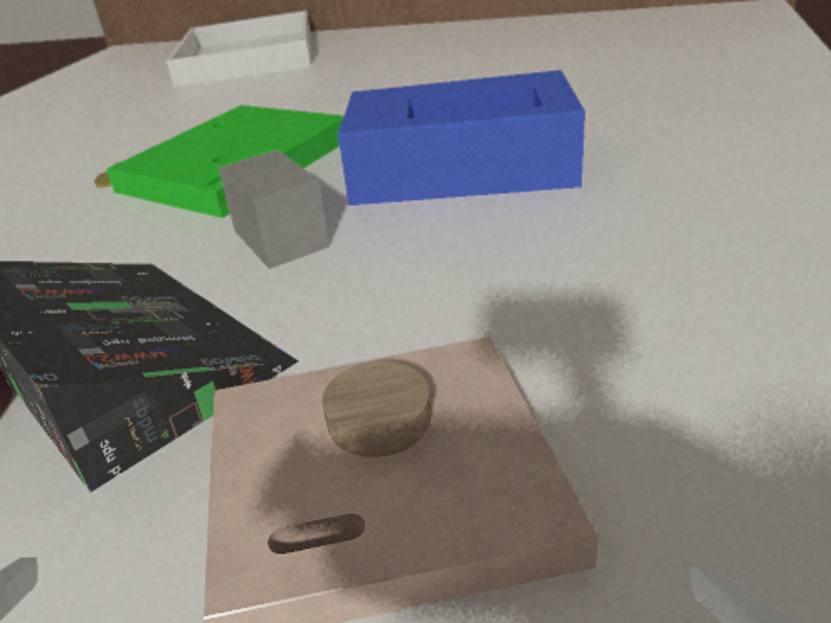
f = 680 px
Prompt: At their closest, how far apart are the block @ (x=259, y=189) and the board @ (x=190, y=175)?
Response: 23 mm.

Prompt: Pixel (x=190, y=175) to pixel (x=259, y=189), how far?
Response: 114 mm.

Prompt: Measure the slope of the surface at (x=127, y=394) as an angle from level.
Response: 90 degrees.

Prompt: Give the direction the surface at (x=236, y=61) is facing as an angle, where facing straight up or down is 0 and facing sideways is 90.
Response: 89 degrees.

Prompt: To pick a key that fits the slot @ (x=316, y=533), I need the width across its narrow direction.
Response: 10 mm.

